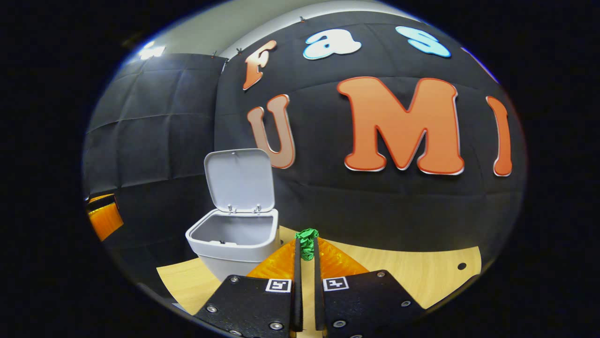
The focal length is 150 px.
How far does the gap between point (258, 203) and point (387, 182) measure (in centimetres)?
38.1

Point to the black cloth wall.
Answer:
(154, 141)

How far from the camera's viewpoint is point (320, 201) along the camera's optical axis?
0.54m

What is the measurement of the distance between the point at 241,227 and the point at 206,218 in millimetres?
122

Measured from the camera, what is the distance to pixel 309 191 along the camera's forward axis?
1.820 feet

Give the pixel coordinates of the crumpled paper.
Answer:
(307,243)

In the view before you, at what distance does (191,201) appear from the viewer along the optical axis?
74.8 cm

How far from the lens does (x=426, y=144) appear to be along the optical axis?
0.926 feet

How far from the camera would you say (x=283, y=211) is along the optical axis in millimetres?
685

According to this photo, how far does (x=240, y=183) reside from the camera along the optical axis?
0.40 metres

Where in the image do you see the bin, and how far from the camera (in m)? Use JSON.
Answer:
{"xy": [232, 249], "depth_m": 0.225}

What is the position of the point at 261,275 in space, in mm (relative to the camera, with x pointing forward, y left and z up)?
(68, 24, -69)

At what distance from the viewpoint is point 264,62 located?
0.52 meters

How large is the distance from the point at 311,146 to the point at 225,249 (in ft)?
1.37

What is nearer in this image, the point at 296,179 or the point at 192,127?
the point at 296,179

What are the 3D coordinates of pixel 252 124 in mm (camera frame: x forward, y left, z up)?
(634, 220, 254)

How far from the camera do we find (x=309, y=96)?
0.44m

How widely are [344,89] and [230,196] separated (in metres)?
0.50

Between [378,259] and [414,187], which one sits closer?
[414,187]
